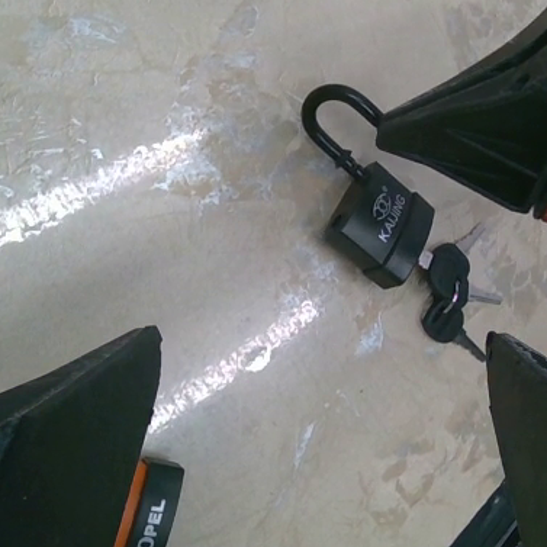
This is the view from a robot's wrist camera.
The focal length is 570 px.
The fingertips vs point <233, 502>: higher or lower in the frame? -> Higher.
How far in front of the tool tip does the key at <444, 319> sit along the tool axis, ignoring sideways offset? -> 120 mm.
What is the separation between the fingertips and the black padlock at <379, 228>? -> 161 mm.
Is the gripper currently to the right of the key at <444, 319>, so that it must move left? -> No.
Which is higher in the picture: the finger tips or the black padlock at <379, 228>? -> The black padlock at <379, 228>.
